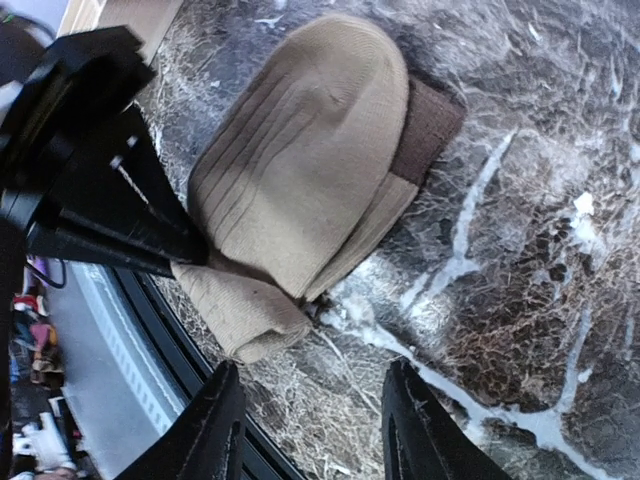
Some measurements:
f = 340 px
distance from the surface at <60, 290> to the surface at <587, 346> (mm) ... 545
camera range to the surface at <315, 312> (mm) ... 141
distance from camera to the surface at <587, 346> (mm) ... 80
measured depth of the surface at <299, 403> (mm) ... 150
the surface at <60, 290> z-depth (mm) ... 396
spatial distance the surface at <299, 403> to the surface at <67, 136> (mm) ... 146
